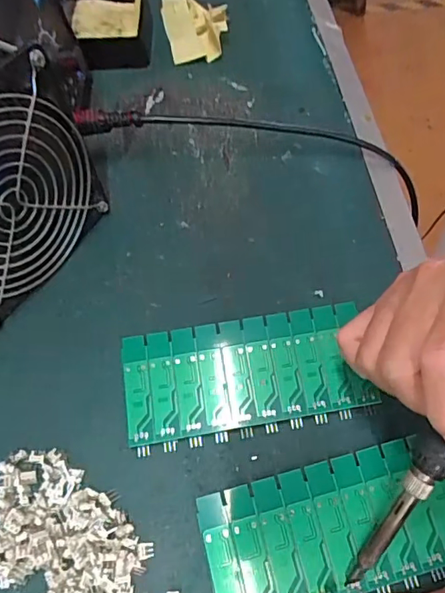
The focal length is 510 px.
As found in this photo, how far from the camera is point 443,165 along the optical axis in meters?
1.42

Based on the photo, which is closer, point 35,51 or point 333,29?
point 35,51

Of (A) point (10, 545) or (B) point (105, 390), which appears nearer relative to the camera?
(A) point (10, 545)

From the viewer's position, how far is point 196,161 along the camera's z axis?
393 mm

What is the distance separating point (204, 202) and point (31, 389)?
0.17 m

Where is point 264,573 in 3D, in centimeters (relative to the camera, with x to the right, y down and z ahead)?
(2.0, 13.1, 22.9)

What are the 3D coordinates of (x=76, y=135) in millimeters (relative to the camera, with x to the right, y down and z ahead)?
(-83, -92, 316)

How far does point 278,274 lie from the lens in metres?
0.33

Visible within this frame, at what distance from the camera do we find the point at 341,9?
5.778ft

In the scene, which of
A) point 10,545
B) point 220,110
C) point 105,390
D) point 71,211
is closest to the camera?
point 10,545

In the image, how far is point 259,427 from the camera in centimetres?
27.3

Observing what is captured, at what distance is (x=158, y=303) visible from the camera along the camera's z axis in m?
0.33

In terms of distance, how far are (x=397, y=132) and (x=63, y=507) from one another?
1.51 m

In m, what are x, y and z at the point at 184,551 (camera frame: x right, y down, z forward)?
(-0.019, 0.127, 0.245)

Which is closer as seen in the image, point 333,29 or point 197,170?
point 197,170

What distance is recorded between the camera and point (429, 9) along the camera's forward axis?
1760 mm

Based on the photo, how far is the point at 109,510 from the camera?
0.26 m

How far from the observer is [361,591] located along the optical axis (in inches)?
8.68

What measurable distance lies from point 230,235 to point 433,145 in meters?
1.33

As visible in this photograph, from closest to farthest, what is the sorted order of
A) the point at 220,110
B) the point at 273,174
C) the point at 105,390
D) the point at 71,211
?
the point at 105,390 < the point at 71,211 < the point at 273,174 < the point at 220,110

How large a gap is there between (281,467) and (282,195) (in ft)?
0.64

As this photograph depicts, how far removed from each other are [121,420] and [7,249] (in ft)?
0.38

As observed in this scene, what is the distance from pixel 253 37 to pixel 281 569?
1.420 feet
